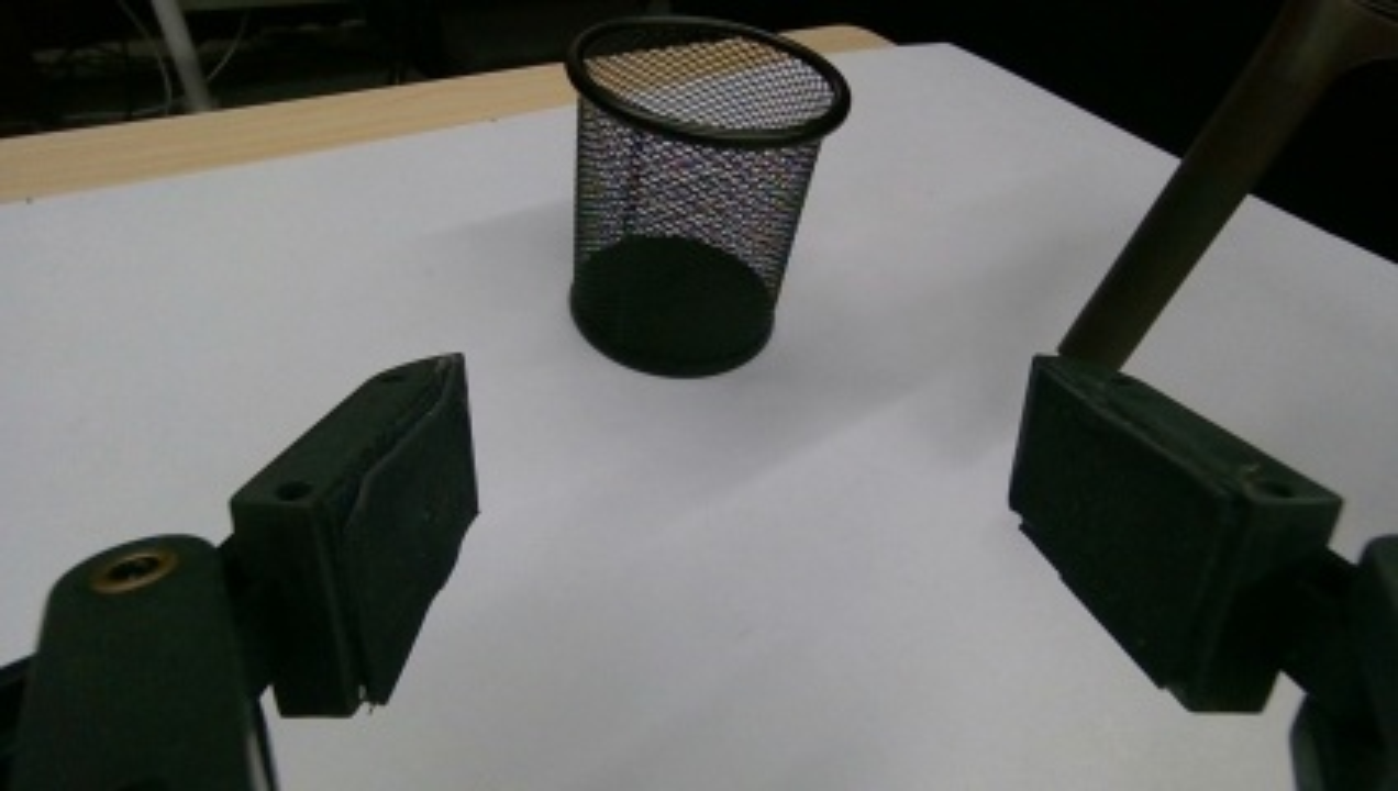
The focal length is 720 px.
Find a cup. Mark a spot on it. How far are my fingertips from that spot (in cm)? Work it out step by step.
Where the fingertips would meet: at (764, 436), depth: about 11.2 cm
Cup: at (710, 100), depth: about 25.9 cm
Forward = object depth - fingertip depth = 25.9 - 11.2 = 14.7 cm
Right of the fingertips: about -0.5 cm
Down from the fingertips: about -11.3 cm
Straight-line distance = sqrt(forward^2 + right^2 + down^2) = sqrt(14.7^2 + (-0.5)^2 + (-11.3)^2) = 18.5 cm
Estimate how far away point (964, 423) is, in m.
0.271
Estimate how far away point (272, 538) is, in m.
0.066
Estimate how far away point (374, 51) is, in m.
1.778
